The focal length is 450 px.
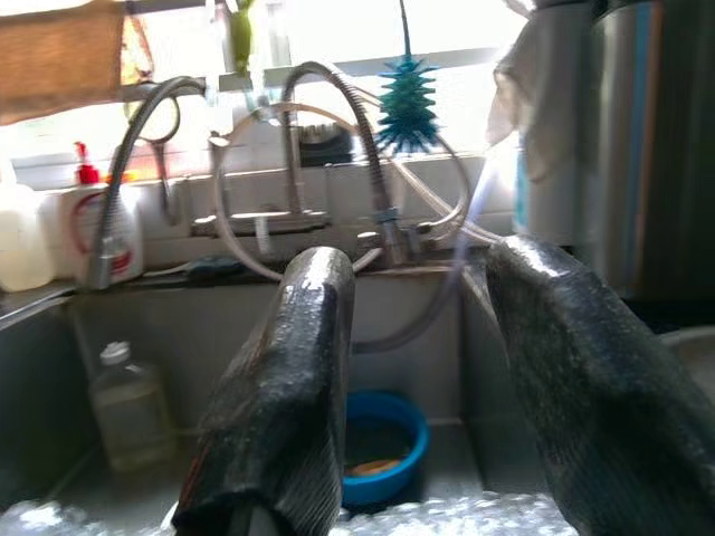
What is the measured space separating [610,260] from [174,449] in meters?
0.58

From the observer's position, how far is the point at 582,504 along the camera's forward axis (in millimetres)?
61

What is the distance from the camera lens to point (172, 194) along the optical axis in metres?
0.62

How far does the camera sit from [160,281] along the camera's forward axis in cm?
59.5

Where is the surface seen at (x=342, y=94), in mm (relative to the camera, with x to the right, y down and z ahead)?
(-13, -161, 429)

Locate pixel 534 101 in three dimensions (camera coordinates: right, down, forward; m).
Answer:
(0.172, -0.155, 0.427)

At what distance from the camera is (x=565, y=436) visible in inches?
2.48

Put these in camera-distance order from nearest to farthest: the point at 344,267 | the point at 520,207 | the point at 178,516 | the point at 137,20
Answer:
the point at 178,516 < the point at 344,267 < the point at 520,207 < the point at 137,20

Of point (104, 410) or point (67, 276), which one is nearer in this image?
point (104, 410)

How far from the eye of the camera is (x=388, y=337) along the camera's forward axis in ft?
1.92

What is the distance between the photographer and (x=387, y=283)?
57.1 cm

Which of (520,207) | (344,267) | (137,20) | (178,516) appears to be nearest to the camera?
(178,516)

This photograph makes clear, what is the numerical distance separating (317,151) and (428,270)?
0.711 feet

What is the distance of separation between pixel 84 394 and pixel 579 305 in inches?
27.47

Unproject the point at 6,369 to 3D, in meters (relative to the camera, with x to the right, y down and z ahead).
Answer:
(-0.387, 0.119, 0.494)

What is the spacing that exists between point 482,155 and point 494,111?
0.208 feet

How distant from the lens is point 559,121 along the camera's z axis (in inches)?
16.55

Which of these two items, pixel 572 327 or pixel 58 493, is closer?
pixel 572 327

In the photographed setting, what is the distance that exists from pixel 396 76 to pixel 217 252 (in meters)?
0.34

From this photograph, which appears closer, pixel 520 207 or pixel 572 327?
pixel 572 327

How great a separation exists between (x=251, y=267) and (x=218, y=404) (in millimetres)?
509

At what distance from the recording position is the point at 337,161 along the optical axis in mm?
597

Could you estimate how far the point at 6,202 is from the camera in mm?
595
